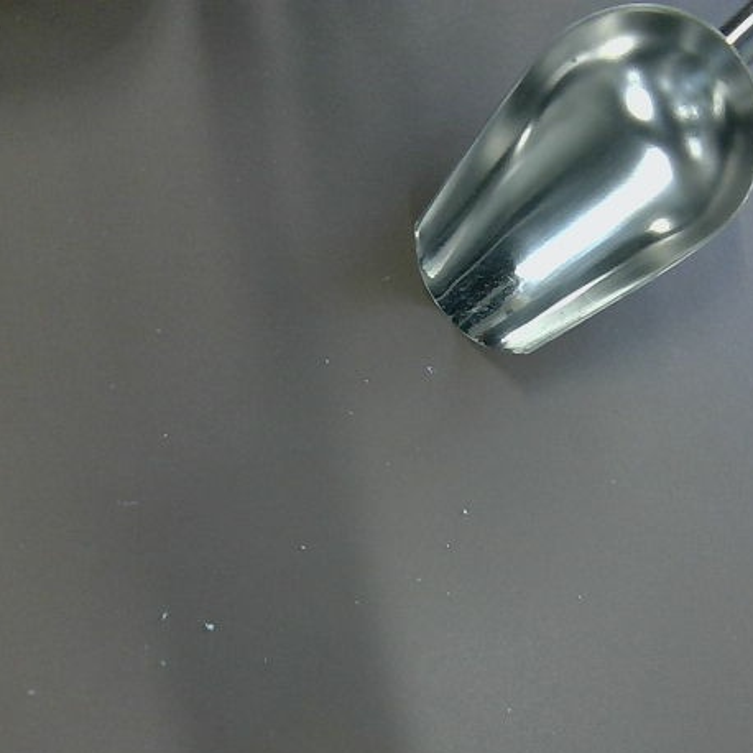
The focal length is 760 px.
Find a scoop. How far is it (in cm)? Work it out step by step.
Pixel: (594, 173)
Edge pixels: (525, 75), (717, 229)
Size in pixels = sqrt((717 - 525)**2 + (229 - 75)**2) = 246 px
Actual size ~ 9.6 cm
Depth = focal length * actual size / size in pixels = 760 * 9.6 / 246 = 29.7 cm
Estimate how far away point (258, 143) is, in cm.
32.6
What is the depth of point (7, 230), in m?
0.321
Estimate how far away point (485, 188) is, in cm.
30.3
